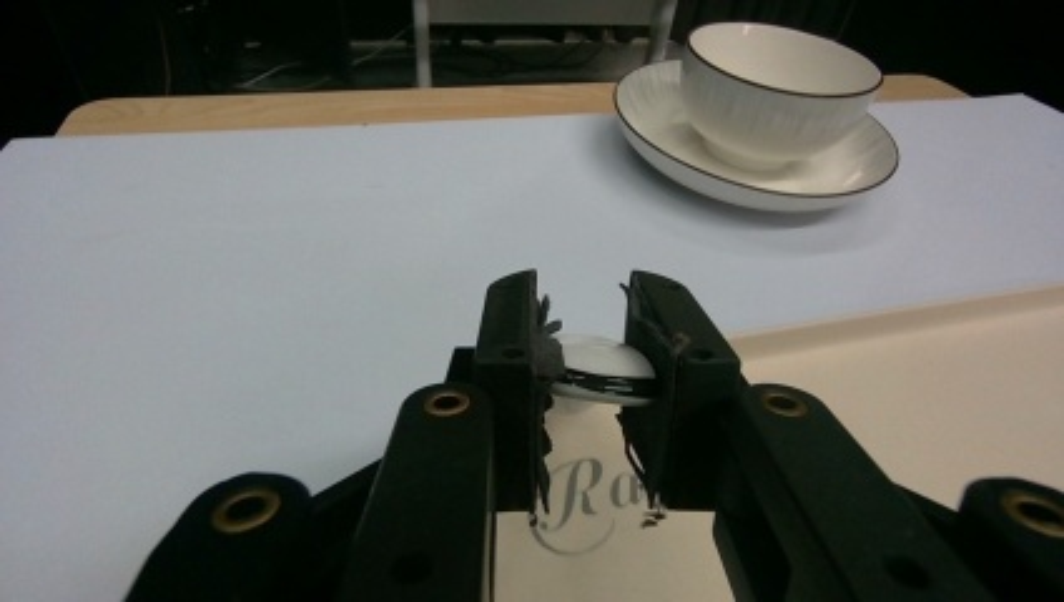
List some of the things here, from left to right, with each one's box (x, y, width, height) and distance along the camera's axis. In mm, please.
beige tray: [497, 286, 567, 316], 237 mm
white saucer: [615, 60, 283, 151], 383 mm
white bowl: [680, 23, 203, 148], 288 mm

